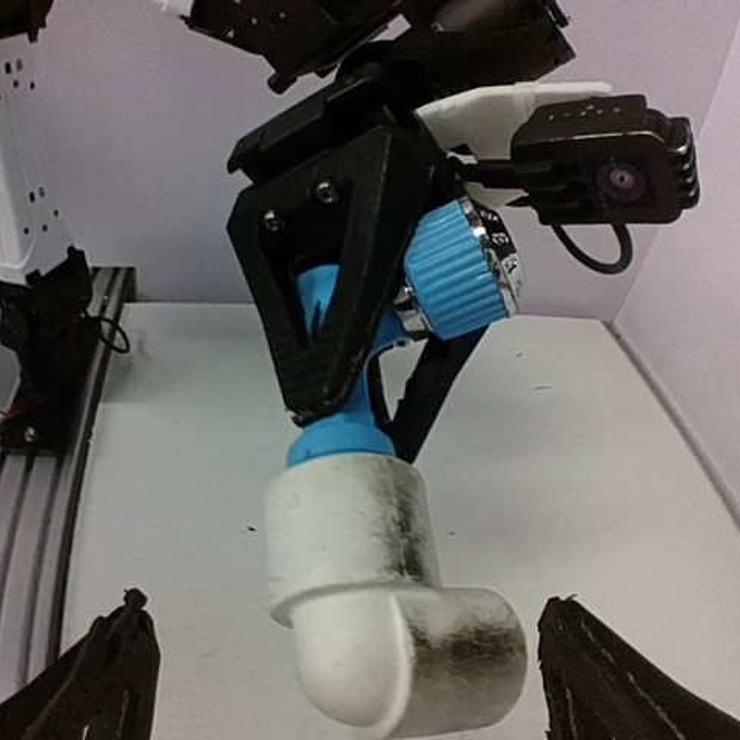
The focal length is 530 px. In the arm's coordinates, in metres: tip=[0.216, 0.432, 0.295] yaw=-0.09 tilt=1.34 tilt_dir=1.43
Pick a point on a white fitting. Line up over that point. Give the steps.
White fitting: pixel (406, 655)
Where the gripper would land: (356, 636)
Gap right in the image ≈ 0.008 m
Gap up in the image ≈ -0.006 m
Image right, in the arm's axes = (cos(yaw), sin(yaw)) = (cos(-0.09), sin(-0.09)) = (0.996, -0.090)
Image up, in the arm's axes = (-sin(yaw), cos(yaw)) = (0.090, 0.996)
Move = gap right × image right + gap up × image up = 0.008 × (0.996, -0.090) + (-0.006) × (0.090, 0.996) = (0.007, -0.007) m
New position = tip + move = (0.216, 0.432) + (0.007, -0.007) = (0.223, 0.425) m
Length of the move = √(0.007² + (-0.007)²) = 0.010 m
Lined up before moving (within 0.02 m)? 0.010 < 0.02, so yes
